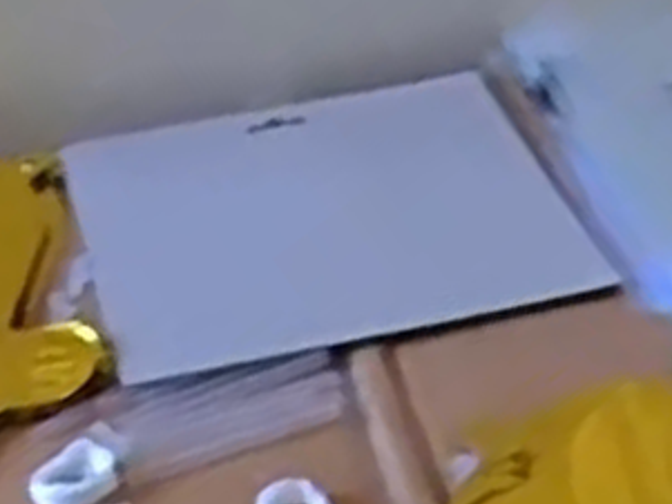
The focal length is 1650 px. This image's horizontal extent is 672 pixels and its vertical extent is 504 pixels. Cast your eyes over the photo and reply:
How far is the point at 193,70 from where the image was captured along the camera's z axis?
76.0cm

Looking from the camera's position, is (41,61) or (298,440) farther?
(41,61)

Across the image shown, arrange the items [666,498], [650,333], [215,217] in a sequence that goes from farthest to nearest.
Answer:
[215,217]
[650,333]
[666,498]

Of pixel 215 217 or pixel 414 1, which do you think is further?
pixel 414 1

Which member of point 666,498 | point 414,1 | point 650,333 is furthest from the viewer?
point 414,1

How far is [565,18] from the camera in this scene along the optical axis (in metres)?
0.792

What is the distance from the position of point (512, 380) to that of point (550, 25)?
23.4cm

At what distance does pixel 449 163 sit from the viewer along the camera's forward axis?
2.398ft

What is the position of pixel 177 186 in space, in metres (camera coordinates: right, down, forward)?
(-0.069, -0.029, 0.717)

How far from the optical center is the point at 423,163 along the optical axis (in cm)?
73.3

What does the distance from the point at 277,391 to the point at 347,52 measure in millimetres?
223

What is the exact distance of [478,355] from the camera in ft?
2.064

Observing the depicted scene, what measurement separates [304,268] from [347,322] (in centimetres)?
3.8

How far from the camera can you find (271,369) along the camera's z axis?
621 millimetres

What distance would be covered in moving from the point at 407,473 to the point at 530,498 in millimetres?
45

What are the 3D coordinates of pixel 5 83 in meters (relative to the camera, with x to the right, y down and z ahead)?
(-0.153, -0.078, 0.753)

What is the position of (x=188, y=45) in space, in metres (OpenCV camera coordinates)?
(-0.068, -0.095, 0.755)

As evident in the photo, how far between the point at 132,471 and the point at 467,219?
0.631 ft

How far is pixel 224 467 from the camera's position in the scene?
58.7 cm

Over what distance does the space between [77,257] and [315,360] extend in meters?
0.123

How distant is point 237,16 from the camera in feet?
2.473

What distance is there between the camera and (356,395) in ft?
2.010
